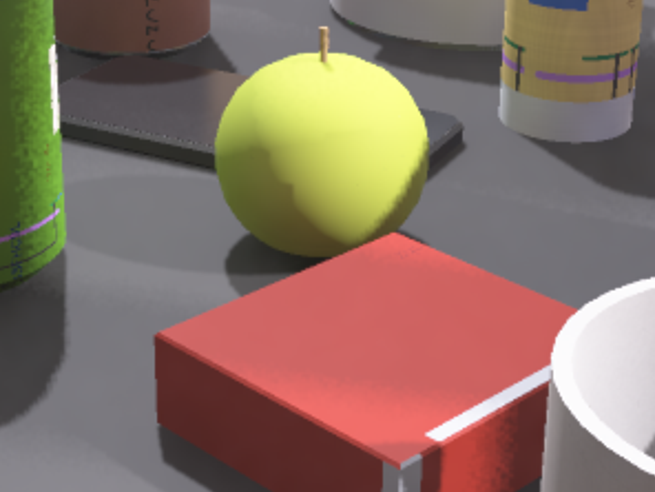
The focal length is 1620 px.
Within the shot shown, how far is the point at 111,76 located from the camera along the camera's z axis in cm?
60.0

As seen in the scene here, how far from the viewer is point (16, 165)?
1.447 ft

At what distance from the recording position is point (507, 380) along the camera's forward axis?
367 mm

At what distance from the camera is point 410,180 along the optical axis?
46.2cm

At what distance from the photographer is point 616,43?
55.7 centimetres
